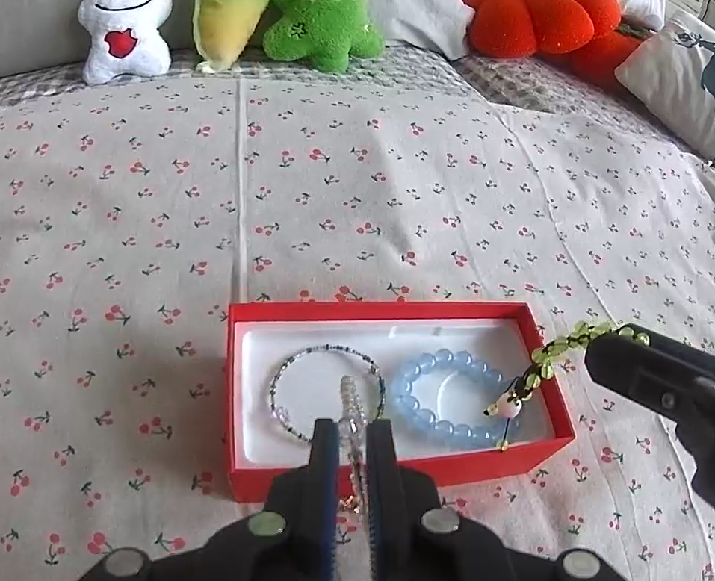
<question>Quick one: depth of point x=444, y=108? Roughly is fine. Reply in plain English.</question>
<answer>About 47 cm.</answer>
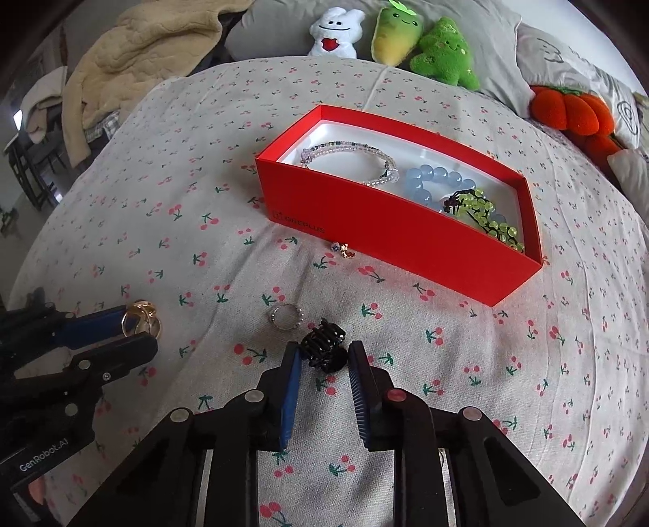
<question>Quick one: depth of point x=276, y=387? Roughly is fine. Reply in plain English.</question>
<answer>About 8 cm.</answer>
